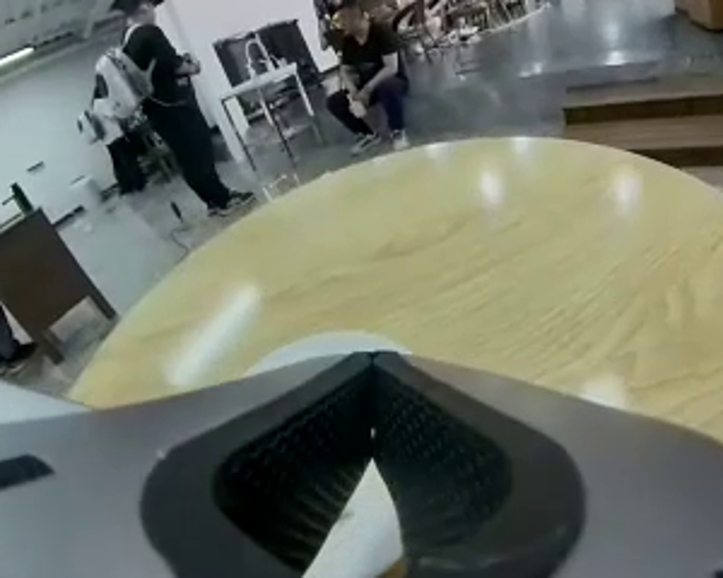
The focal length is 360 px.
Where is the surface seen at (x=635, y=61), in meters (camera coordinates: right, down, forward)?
(1.479, -1.113, 1.384)

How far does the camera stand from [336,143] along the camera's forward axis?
286.0 cm

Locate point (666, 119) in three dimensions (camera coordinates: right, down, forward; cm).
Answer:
(141.1, -68.5, 123.4)

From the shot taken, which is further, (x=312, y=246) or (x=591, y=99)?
(x=591, y=99)

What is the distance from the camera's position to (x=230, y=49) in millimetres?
3058

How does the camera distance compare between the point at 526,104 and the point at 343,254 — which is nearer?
the point at 343,254

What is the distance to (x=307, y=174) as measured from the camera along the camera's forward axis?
8.445ft

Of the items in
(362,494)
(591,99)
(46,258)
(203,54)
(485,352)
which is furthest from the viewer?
(203,54)

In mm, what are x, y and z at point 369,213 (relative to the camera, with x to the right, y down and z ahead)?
(8, -76, 363)

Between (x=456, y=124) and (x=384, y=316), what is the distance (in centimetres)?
227.9

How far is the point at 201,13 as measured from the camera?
2882 millimetres

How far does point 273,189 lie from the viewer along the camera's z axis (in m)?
2.607

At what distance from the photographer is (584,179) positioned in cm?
27.1

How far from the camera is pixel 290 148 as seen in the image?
3.108 meters

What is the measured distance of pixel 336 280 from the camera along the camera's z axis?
0.999ft

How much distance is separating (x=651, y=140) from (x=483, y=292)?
159.4 centimetres

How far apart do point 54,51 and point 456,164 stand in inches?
230.57

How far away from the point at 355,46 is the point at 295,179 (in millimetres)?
1061

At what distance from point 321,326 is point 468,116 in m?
2.246

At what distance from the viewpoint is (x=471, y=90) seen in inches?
77.41

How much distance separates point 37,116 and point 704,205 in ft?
19.376

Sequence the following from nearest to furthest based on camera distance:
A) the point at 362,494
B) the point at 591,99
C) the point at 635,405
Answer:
the point at 635,405, the point at 362,494, the point at 591,99

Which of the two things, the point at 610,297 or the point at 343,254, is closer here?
the point at 610,297
